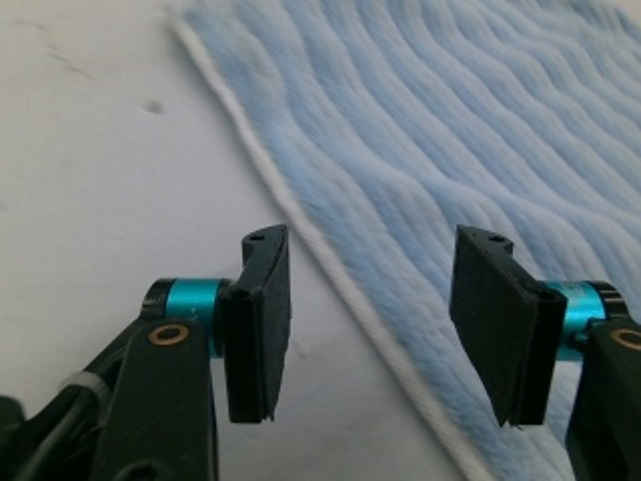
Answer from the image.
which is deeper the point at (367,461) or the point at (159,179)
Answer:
The point at (159,179), it's more distant.
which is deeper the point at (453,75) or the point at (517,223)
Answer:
The point at (453,75), it's more distant.
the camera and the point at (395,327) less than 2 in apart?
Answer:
No
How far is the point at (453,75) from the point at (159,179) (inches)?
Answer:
About 5.3 in, straight-line.
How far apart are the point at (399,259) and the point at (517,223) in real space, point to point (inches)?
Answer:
~2.0 in
